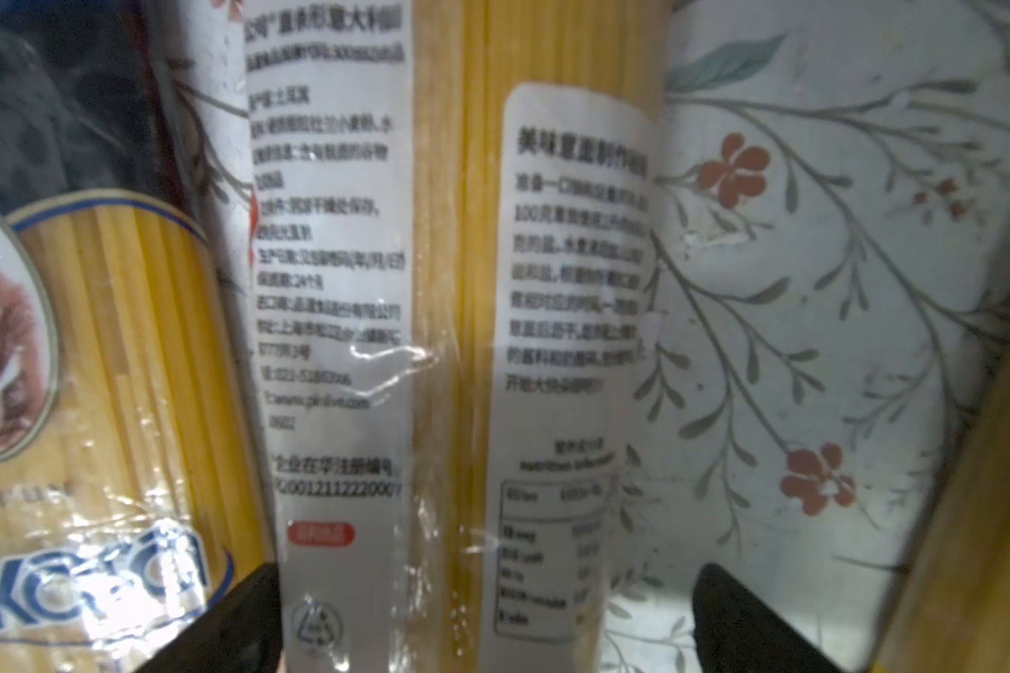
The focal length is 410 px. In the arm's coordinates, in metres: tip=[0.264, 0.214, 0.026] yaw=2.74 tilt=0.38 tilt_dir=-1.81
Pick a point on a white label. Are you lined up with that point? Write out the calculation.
White label: at (329, 54)
Spot straight below the gripper: (487, 587)
Offset right in the image ≈ -0.026 m
Offset up in the image ≈ 0.101 m
Image right, in the arm's axes = (cos(yaw), sin(yaw)) = (cos(2.74), sin(2.74)) = (-0.920, 0.391)
Image up, in the arm's axes = (-sin(yaw), cos(yaw)) = (-0.391, -0.920)
Move = offset right · image right + offset up · image up = -0.026 · (-0.920, 0.391) + 0.101 · (-0.391, -0.920) = (-0.016, -0.103) m
Goal = tip + move = (0.264, 0.214) + (-0.016, -0.103) = (0.248, 0.111) m
Distance to move = √((-0.016)² + (-0.103)²) = 0.104 m
Lined up (within 0.02 m)? 0.104 ≥ 0.02, so no
